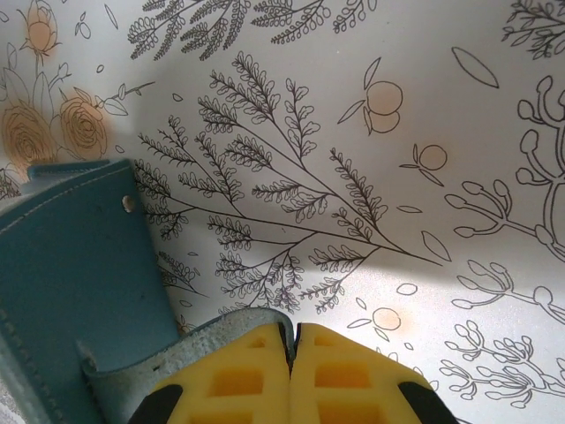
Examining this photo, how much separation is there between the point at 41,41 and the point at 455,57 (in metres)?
0.150

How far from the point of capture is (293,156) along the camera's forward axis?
0.352ft

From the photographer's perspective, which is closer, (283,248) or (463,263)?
(463,263)

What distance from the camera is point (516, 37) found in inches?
2.99

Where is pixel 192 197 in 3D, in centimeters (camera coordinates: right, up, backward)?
(-3.5, 0.5, -13.0)

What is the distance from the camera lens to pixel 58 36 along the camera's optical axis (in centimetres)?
13.0

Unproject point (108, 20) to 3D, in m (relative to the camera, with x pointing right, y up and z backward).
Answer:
(-0.061, 0.066, -0.118)

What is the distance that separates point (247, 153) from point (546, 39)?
82mm

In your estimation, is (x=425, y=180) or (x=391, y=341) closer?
(x=425, y=180)

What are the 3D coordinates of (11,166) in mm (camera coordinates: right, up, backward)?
(-137, 23, -171)

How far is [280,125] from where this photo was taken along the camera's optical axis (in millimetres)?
106

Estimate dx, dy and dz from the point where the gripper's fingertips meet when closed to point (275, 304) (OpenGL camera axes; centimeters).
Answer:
(-0.5, 0.1, -3.7)

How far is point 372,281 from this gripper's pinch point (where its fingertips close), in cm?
3.5

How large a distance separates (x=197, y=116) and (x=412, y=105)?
6.9 centimetres

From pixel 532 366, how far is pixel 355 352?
6.4 centimetres

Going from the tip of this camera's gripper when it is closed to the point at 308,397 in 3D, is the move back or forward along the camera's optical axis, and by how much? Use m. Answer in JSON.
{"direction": "back", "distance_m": 0.035}

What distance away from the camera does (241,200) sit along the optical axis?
12.1cm

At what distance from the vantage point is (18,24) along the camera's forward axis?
0.136m

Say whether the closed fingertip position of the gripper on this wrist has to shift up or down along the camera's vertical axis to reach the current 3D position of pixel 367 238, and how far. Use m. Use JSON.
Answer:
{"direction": "up", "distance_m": 0.027}

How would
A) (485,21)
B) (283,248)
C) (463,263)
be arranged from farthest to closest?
1. (283,248)
2. (463,263)
3. (485,21)

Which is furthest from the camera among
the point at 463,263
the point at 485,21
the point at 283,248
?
the point at 283,248

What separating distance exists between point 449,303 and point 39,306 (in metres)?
0.116

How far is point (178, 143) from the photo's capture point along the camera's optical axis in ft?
0.406

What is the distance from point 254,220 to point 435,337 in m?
0.070

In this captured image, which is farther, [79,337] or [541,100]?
[79,337]

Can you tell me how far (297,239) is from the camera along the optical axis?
11.7 centimetres

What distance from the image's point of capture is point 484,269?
0.313ft
